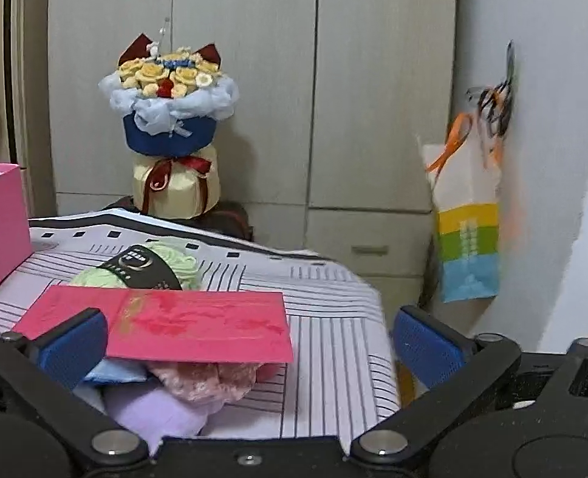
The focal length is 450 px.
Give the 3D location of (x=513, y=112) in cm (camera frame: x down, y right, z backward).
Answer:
(-21.7, 39.6, -71.6)

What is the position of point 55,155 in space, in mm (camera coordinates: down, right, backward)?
(-224, -646, -1095)

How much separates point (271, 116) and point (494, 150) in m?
0.553

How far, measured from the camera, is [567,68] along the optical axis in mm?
512

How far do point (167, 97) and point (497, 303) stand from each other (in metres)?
0.712

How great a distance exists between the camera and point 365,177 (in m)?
1.135

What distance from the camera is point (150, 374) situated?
10.32 inches

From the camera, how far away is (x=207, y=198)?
0.960 meters

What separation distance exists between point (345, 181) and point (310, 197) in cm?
10.1

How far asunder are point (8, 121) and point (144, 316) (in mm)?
840

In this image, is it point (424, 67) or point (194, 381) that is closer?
point (194, 381)

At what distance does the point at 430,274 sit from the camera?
49.18 inches

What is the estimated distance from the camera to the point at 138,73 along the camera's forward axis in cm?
80.4

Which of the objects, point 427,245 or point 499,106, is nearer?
point 499,106

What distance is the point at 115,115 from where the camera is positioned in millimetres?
1061

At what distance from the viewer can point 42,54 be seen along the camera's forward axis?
1.145m

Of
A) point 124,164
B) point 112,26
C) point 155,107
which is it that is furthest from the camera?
point 124,164

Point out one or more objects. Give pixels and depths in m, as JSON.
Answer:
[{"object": "flat red envelope", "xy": [188, 327], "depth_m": 0.274}, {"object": "striped pale cover", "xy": [334, 336], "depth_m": 0.413}]
